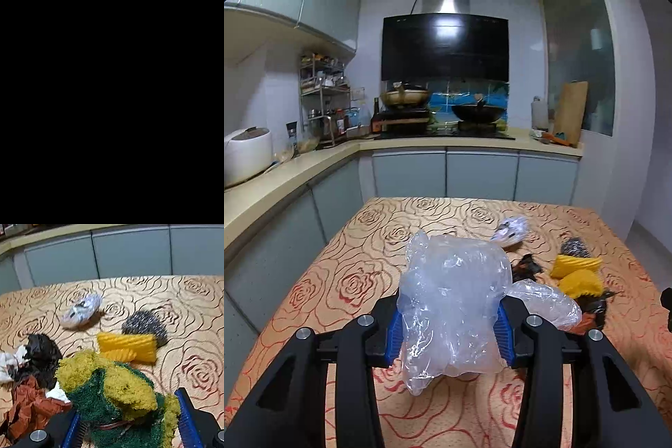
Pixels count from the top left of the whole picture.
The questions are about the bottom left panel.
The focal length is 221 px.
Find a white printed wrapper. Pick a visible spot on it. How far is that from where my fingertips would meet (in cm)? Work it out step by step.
Where the fingertips would meet: pixel (134, 401), depth ≈ 12.9 cm
White printed wrapper: pixel (80, 313), depth ≈ 36.1 cm
Forward = object depth − fingertip depth = 36.1 − 12.9 = 23.2 cm
Right of the fingertips ≈ -8.8 cm
Down from the fingertips ≈ -8.2 cm
Total distance = √(forward² + right² + down²) = √(23.2² + (-8.8)² + (-8.2)²) = 26.1 cm
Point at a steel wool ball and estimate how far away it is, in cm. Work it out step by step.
Pixel: (145, 324)
Edges: (127, 317), (167, 334)
Apparent size = √((167 − 127)² + (334 − 317)²) = 43 px
Actual size ≈ 6.3 cm
Distance = focal length × actual size / apparent size = 221 × 6.3 / 43 = 32.4 cm
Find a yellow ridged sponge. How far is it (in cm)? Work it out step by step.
Pixel: (127, 344)
Edges: (97, 347), (157, 349)
Apparent size = √((157 − 97)² + (349 − 347)²) = 60 px
Actual size ≈ 8.0 cm
Distance = focal length × actual size / apparent size = 221 × 8.0 / 60 = 29.5 cm
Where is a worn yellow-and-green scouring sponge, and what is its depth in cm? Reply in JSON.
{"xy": [123, 410], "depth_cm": 9.1}
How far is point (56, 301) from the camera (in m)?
0.50
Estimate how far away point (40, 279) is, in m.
1.06
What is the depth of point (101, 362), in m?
0.10
